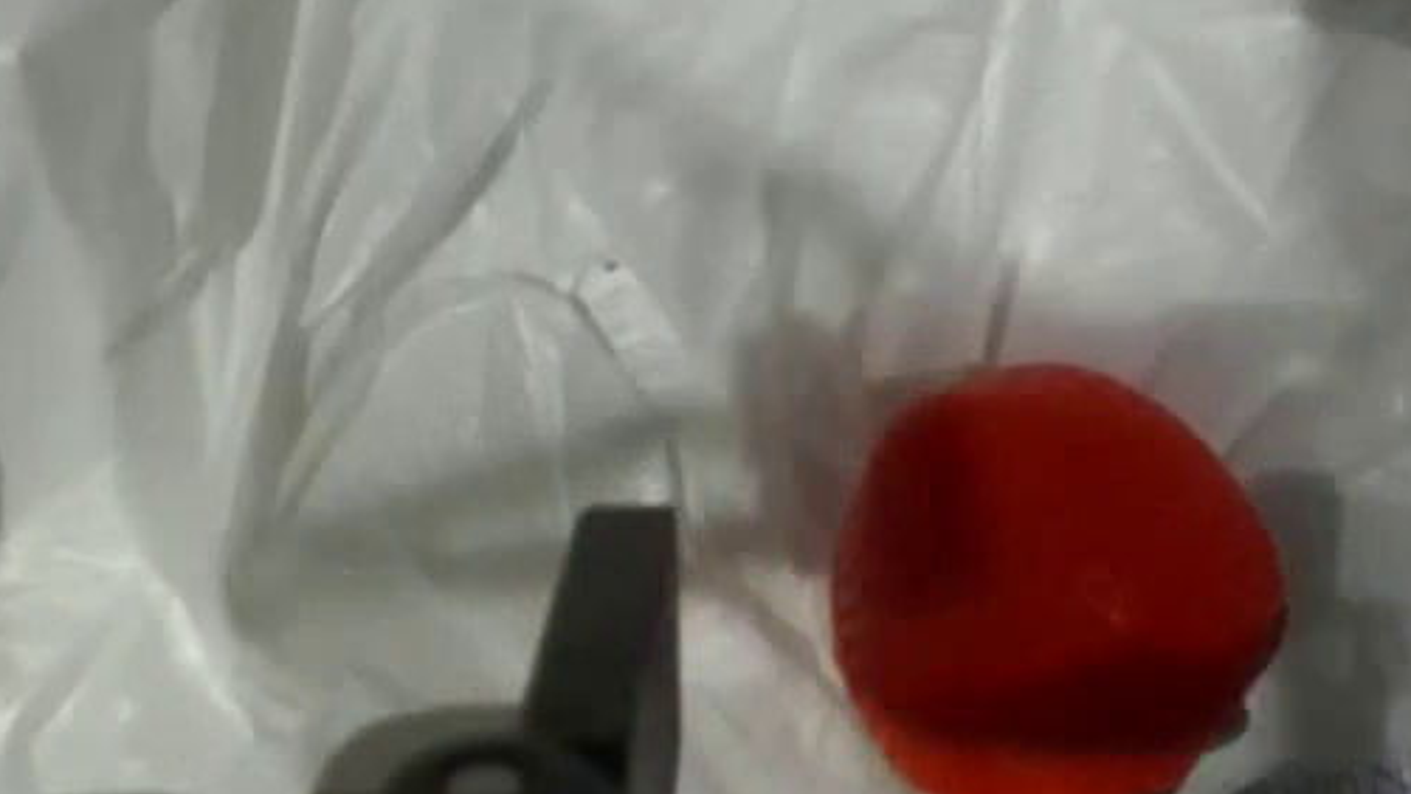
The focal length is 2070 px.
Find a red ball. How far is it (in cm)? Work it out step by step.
Location: (1057, 601)
Edges: (832, 594), (1282, 594)
Size in pixels = 1282 − 832 = 450 px
Actual size ≈ 4.5 cm
Distance from the camera = focal length × actual size ÷ size in pixels = 2070 × 4.5 ÷ 450 = 20.7 cm
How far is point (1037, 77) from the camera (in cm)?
21.7
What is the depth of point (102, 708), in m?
0.23
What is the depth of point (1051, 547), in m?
0.20
